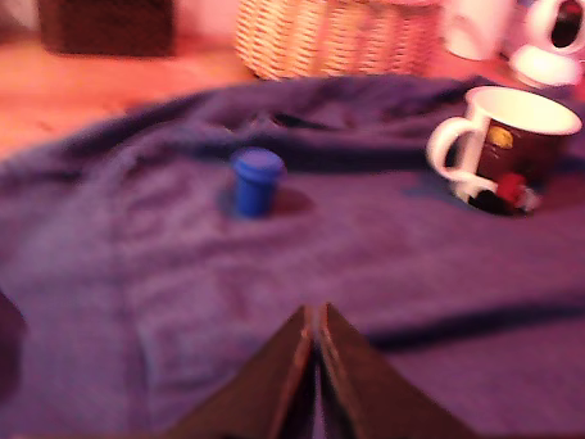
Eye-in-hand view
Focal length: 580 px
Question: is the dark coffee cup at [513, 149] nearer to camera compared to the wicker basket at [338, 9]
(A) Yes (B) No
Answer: (A)

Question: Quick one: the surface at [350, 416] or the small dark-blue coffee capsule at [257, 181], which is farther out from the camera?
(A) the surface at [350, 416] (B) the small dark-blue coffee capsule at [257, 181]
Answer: (B)

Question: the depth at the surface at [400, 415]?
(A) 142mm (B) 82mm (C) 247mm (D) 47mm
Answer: (B)

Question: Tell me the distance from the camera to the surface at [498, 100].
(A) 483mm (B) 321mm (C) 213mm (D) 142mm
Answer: (A)

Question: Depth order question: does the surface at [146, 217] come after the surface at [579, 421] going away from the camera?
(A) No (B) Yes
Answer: (B)

